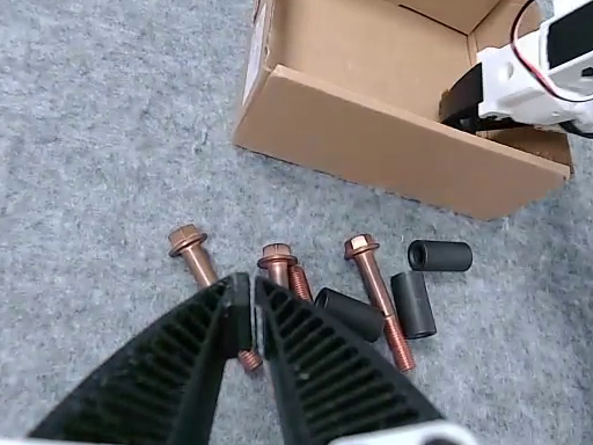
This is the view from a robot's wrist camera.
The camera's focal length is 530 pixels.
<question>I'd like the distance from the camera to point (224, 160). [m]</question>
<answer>0.305 metres</answer>
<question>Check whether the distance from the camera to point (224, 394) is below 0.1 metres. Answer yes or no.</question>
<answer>no</answer>
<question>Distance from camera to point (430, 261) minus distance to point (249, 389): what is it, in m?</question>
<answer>0.049 metres</answer>
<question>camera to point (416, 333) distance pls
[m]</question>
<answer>0.278 metres</answer>
